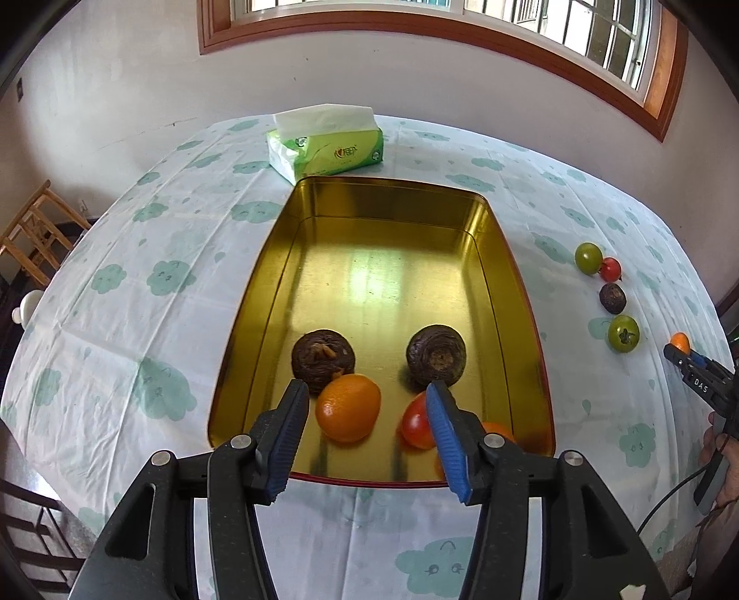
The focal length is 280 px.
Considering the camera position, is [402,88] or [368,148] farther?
[402,88]

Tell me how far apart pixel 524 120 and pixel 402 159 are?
56.2cm

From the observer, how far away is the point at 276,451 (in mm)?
73

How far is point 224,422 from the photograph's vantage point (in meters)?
0.126

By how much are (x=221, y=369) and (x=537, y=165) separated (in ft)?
1.989

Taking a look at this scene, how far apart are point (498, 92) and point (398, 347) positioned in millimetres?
798

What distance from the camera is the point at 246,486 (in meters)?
0.061

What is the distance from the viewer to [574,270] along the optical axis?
10.32 inches

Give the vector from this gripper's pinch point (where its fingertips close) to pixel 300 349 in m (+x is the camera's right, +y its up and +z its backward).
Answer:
(-0.040, 0.013, -0.036)

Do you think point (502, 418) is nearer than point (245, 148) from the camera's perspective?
Yes

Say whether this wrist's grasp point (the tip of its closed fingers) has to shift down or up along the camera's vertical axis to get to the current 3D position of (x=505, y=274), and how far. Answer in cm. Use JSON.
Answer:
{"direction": "up", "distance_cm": 6.4}

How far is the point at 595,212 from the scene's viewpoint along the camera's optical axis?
0.363 meters

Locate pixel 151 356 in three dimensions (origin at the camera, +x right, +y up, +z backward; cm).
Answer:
(-17.3, -3.4, -17.8)

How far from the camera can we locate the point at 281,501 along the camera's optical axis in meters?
0.134

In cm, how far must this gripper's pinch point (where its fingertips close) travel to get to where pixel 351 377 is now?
2.3

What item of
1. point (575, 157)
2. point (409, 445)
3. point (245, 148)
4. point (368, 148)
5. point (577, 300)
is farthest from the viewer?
point (575, 157)

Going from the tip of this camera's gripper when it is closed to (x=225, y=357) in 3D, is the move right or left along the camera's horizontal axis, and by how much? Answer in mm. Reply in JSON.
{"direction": "left", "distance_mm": 73}

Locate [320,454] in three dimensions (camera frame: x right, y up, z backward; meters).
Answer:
(-0.028, -0.084, -0.153)

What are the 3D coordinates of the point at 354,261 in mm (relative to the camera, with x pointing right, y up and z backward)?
(-11, 45, -242)

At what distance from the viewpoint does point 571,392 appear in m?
0.179

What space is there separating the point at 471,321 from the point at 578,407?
0.385 feet

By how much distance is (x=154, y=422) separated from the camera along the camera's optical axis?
0.491 ft

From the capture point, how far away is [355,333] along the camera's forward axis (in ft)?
0.663

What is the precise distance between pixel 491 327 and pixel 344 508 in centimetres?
16.8

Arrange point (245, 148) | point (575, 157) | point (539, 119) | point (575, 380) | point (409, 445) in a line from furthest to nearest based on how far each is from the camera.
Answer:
point (575, 157)
point (539, 119)
point (245, 148)
point (575, 380)
point (409, 445)

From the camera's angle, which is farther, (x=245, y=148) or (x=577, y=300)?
(x=245, y=148)

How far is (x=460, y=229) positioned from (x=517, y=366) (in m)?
0.158
